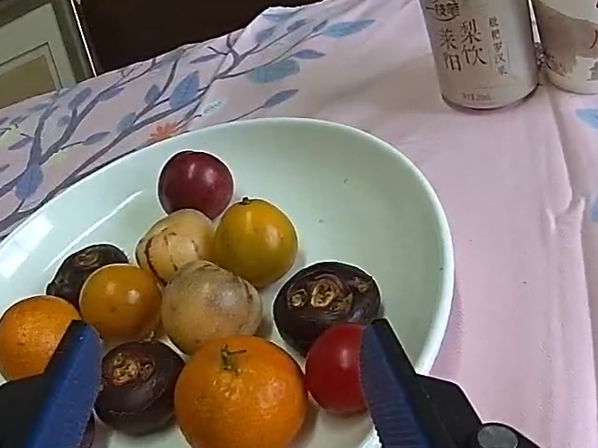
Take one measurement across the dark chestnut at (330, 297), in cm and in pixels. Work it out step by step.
Physical size: about 4.1 cm
Opposite edges: (275, 324), (372, 278)
Size in the image = sqrt((372 - 275)^2 + (324 - 278)^2) = 107 px
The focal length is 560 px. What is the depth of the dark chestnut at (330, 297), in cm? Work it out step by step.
Distance = focal length * physical size / size in the image = 560 * 4.1 / 107 = 21.5 cm
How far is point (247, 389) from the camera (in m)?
0.166
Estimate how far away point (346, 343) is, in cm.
17.2
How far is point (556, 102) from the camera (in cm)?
27.7
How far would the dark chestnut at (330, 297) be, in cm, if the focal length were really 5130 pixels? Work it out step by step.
Distance = focal length * physical size / size in the image = 5130 * 4.1 / 107 = 196.6 cm
